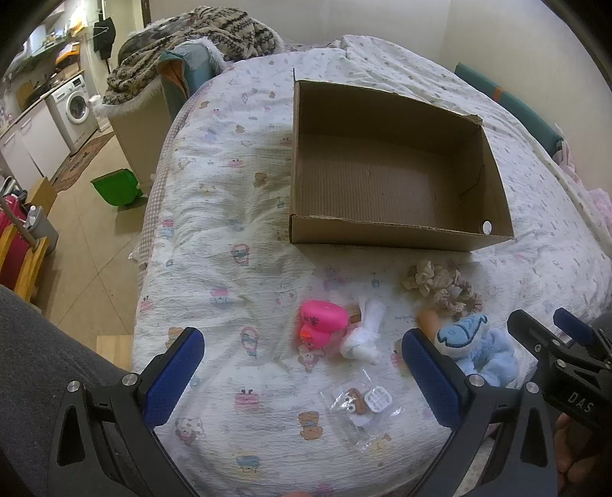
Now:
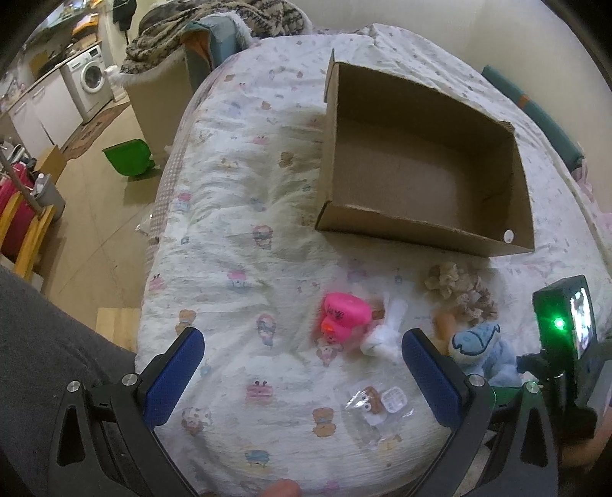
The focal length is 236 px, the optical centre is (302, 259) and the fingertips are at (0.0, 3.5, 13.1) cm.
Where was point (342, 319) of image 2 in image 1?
[318, 324]
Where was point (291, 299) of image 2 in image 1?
[270, 310]
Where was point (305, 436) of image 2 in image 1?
[293, 439]
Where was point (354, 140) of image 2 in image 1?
[323, 154]
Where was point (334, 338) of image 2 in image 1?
[312, 343]
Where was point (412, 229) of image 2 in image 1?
[386, 233]
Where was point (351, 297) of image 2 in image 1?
[327, 304]
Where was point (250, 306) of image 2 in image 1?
[233, 320]
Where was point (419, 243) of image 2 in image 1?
[395, 246]
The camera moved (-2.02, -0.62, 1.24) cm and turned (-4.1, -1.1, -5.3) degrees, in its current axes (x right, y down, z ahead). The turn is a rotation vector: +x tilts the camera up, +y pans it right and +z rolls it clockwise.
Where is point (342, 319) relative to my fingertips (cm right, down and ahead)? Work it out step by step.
Same point in image 1: (318, 324)
Lens distortion: small
With the camera's turn undone = (318, 324) rotated by (4.1, 1.1, 5.3) degrees = (317, 308)
Disparity in x = 317 - 342 = -25 px
Pixels from centre = 317 - 302 = 15 px
Depth = (focal length * move right - pixels from centre * move ahead) / disparity = (236 * (-2.02) - 15 * 1.24) / (-25) = (-476.72 - 18.6) / (-25) = -495.32 / (-25) = 19.8 cm
Right of the camera = (x - centre x) * depth / focal length = (342 - 302) * 19.8 / 236 = 3.4 cm
Down from the camera = (y - centre y) * depth / focal length = (319 - 259) * 19.8 / 236 = 5.0 cm
Offset = (right, down, depth) - fingertips = (3.4, 5.0, 19.8) - (0.0, 3.5, 13.1) = (3.4, 1.5, 6.7) cm
Between the fingers? no
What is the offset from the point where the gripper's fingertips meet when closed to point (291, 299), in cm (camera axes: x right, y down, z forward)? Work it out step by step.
Same point in image 1: (270, 310)
Lens distortion: small
With the camera's turn undone = (270, 310) rotated by (4.1, 1.1, 5.3) degrees = (271, 290)
Disparity in x = 271 - 291 = -20 px
Pixels from centre = 271 - 302 = -31 px
Depth = (focal length * move right - pixels from centre * move ahead) / disparity = (236 * (-2.02) - (-31) * 1.24) / (-20) = (-476.72 - (-38.44)) / (-20) = -438.28 / (-20) = 21.9 cm
Right of the camera = (x - centre x) * depth / focal length = (291 - 302) * 21.9 / 236 = -1.0 cm
Down from the camera = (y - centre y) * depth / focal length = (299 - 259) * 21.9 / 236 = 3.7 cm
Offset = (right, down, depth) - fingertips = (-1.0, 3.7, 21.9) - (0.0, 3.5, 13.1) = (-1.0, 0.2, 8.8) cm
Between the fingers? no
